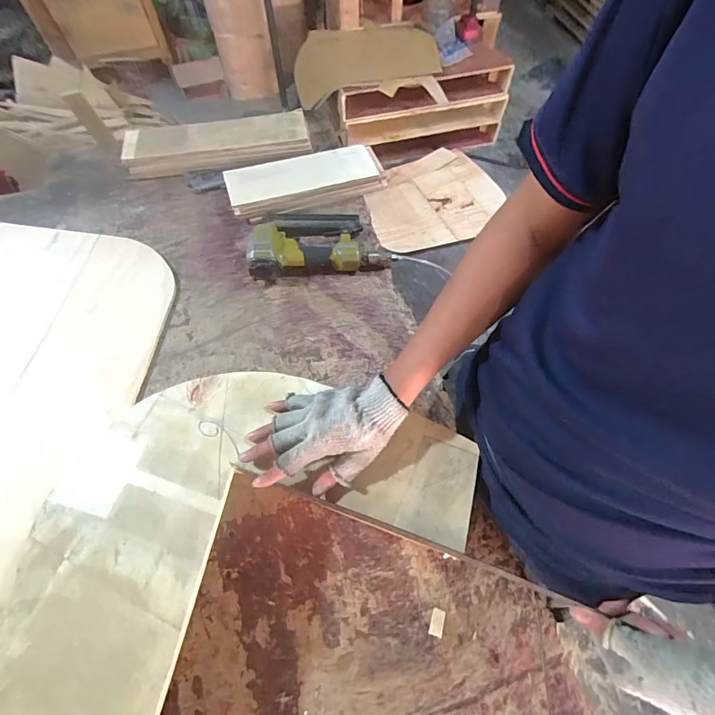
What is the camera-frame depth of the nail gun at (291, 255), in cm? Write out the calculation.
Opposite edges: (246, 258), (363, 252)
Physical size across the line of sight ≈ 22.4 cm
Size in the image = √((363 - 246)² + (258 - 252)²) = 117 px
Focal length ≈ 400 px
Distance = focal length · physical size / size in the image = 400 · 22.4 / 117 = 76.6 cm
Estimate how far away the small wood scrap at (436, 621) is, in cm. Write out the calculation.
Opposite edges: (439, 608), (434, 637)
Physical size across the line of sight ≈ 3.7 cm
Size in the image = √((439 - 434)² + (637 - 608)²) = 29 px
Distance = focal length · physical size / size in the image = 400 · 3.7 / 29 = 51.0 cm
